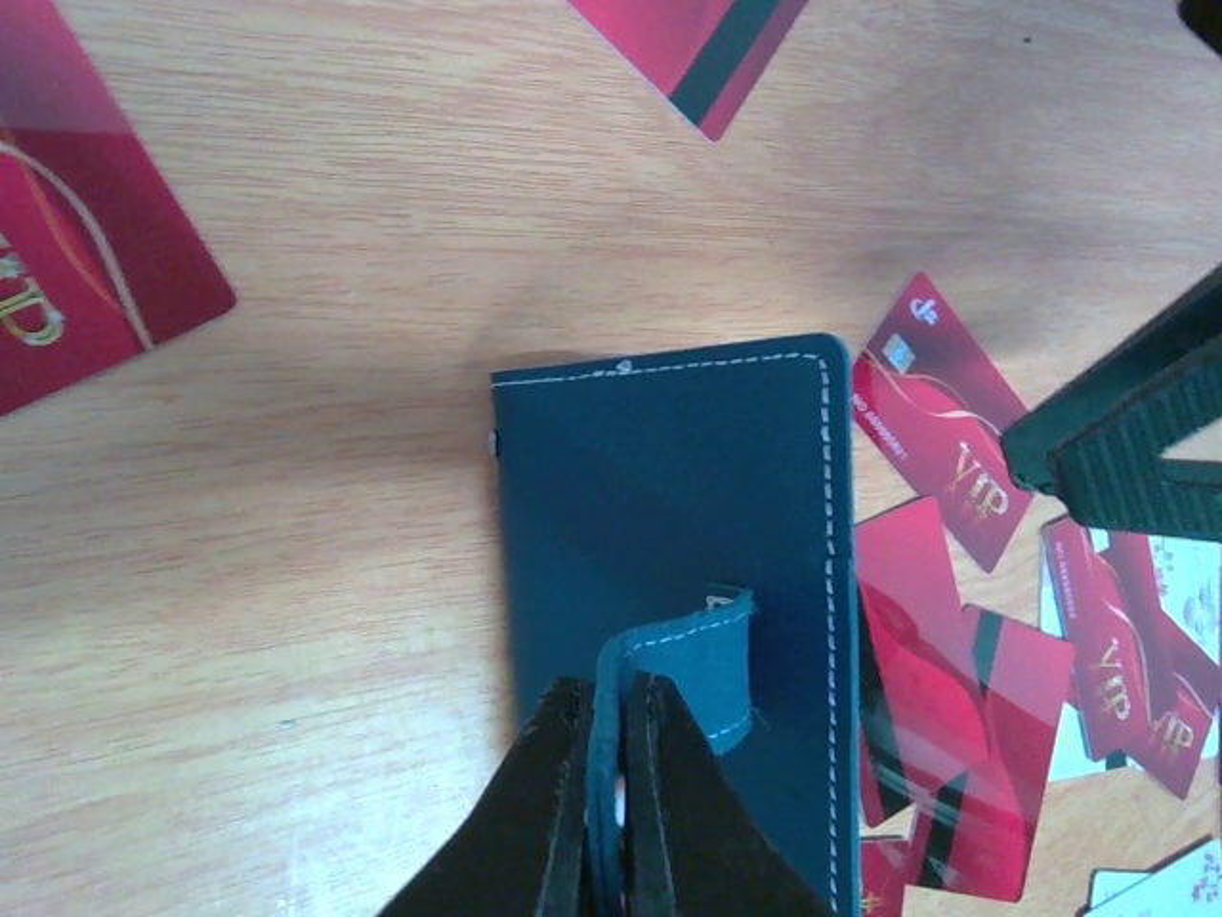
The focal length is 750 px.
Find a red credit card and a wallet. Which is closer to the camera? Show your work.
Red credit card: at (923, 705), depth ≈ 22.4 cm
Wallet: at (663, 476), depth ≈ 13.4 cm
Compare the depths: 13.4 < 22.4
Answer: wallet
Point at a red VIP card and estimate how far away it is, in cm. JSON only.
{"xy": [936, 405], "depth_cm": 22.9}
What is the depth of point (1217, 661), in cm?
29.3
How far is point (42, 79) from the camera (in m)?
0.135
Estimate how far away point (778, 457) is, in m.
0.118
